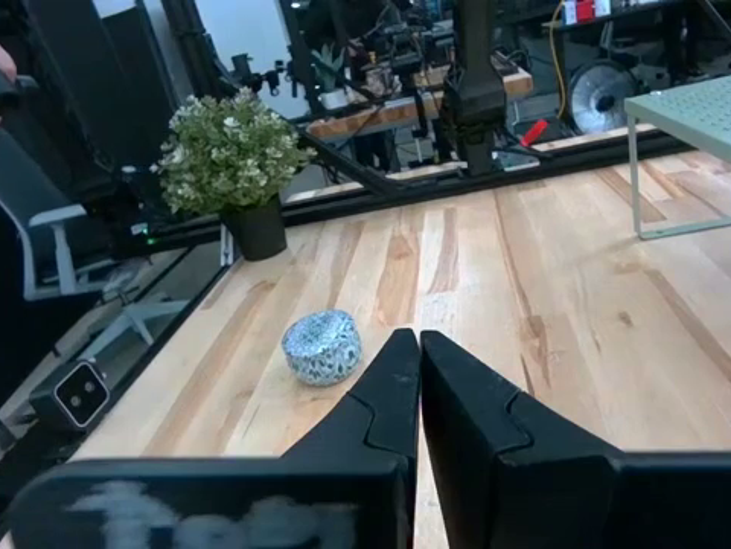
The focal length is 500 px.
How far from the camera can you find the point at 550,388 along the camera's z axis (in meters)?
0.34

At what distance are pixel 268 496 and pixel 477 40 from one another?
2.220 ft

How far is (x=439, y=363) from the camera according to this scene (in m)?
0.09

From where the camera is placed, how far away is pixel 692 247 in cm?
44.8

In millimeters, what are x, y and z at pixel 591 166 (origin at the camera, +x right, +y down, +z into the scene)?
(326, -155, 701)

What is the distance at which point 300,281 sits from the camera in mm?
604

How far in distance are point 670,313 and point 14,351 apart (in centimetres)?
293.1

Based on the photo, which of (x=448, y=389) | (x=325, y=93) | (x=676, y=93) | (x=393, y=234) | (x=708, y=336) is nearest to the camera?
(x=448, y=389)

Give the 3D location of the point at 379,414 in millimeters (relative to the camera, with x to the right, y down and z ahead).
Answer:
(2, 19, 68)

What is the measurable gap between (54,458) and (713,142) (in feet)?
1.78

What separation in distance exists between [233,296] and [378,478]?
1.984 ft

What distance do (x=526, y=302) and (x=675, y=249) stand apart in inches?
6.16

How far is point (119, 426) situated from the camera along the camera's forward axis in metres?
0.43

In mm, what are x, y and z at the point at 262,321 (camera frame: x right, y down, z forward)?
(-110, 50, 538)

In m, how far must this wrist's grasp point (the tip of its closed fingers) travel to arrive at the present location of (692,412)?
0.27

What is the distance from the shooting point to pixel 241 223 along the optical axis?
0.67m

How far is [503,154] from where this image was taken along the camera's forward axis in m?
0.76

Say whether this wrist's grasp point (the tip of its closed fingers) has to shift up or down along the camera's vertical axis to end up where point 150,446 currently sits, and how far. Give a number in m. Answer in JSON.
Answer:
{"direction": "down", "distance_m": 0.118}

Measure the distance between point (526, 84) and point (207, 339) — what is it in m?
1.43

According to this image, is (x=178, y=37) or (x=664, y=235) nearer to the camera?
(x=664, y=235)

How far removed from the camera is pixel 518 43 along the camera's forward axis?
3691mm

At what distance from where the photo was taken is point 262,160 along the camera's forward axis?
0.61m

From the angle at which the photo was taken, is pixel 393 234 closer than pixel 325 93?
Yes

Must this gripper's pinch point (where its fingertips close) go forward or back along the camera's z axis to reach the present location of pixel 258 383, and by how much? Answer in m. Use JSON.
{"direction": "forward", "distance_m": 0.326}

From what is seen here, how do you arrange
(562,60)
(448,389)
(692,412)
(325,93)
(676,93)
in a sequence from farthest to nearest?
(562,60) > (325,93) > (676,93) > (692,412) > (448,389)

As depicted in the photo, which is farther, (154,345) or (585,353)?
(154,345)

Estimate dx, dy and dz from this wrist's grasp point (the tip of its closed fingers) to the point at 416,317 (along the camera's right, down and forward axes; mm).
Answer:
(35, 23, 357)
